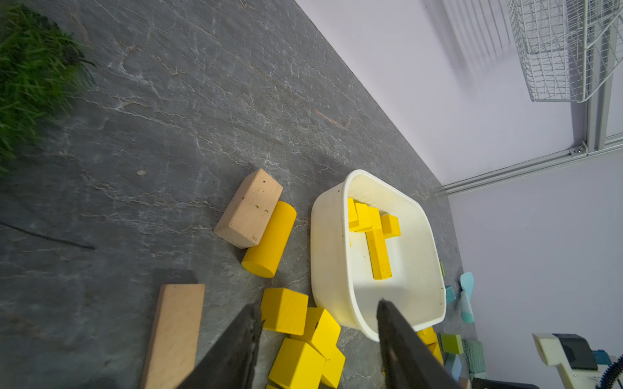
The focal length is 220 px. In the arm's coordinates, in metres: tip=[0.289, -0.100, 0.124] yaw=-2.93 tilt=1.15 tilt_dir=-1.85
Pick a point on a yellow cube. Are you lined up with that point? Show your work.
Yellow cube: pixel (284, 310)
Spot straight below the gripper: (207, 312)
Gap right in the picture: about 0.048 m
Gap up in the picture: about 0.002 m
Picture right, in the arm's axes = (cos(yaw), sin(yaw)) = (cos(-2.93), sin(-2.93)) = (-0.978, -0.210)
Picture up, in the arm's axes = (-sin(yaw), cos(yaw)) = (0.210, -0.978)
Move = gap right * picture right + gap up * picture up = 0.048 * (-0.978, -0.210) + 0.002 * (0.210, -0.978) = (-0.047, -0.012) m
Target = tip + move = (0.289, -0.100) + (-0.047, -0.012) = (0.242, -0.112) m
Length of the move = sqrt((-0.047)^2 + (-0.012)^2) = 0.049 m
Lined up (within 0.02 m)? 0.049 >= 0.02, so no
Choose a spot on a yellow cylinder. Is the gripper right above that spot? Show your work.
Yellow cylinder: pixel (269, 239)
Spot straight below the gripper: (207, 312)
Gap right in the picture: about 0.030 m
Gap up in the picture: about 0.053 m
Picture right, in the arm's axes = (cos(yaw), sin(yaw)) = (cos(-2.93), sin(-2.93)) = (-0.978, -0.210)
Picture up, in the arm's axes = (-sin(yaw), cos(yaw)) = (0.210, -0.978)
Move = gap right * picture right + gap up * picture up = 0.030 * (-0.978, -0.210) + 0.053 * (0.210, -0.978) = (-0.018, -0.058) m
Target = tip + move = (0.289, -0.100) + (-0.018, -0.058) = (0.271, -0.158) m
Length of the move = sqrt((-0.018)^2 + (-0.058)^2) = 0.061 m
Lined up (within 0.02 m)? 0.061 >= 0.02, so no
